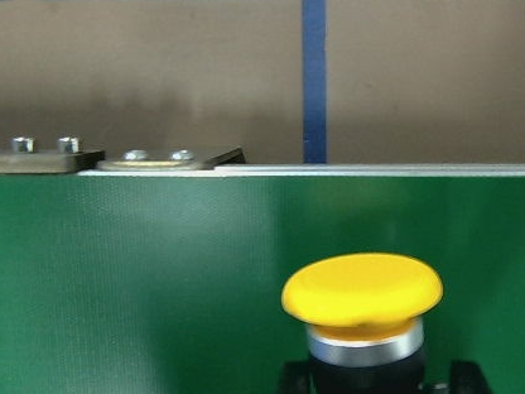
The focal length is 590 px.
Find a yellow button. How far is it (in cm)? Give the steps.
Pixel: (366, 291)
Edges: (281, 298), (441, 289)
Size in the image = √((441 - 281)² + (298 - 289)²) = 160 px
Actual size ≈ 4.2 cm
Distance from the camera = focal length × actual size / size in the image = 590 × 4.2 / 160 = 15.5 cm
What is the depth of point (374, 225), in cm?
18.6
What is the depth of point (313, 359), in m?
0.150
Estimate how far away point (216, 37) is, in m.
0.244
